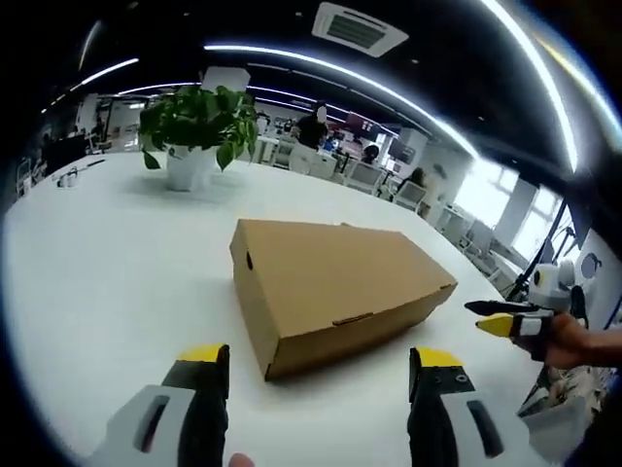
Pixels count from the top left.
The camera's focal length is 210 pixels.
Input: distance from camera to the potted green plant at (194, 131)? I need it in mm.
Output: about 331 mm
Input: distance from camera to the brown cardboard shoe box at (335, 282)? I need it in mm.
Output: about 183 mm
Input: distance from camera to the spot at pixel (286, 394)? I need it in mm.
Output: about 160 mm
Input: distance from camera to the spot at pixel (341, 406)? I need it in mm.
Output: about 164 mm
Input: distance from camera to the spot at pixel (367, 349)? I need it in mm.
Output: about 237 mm
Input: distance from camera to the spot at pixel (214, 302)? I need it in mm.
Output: about 222 mm
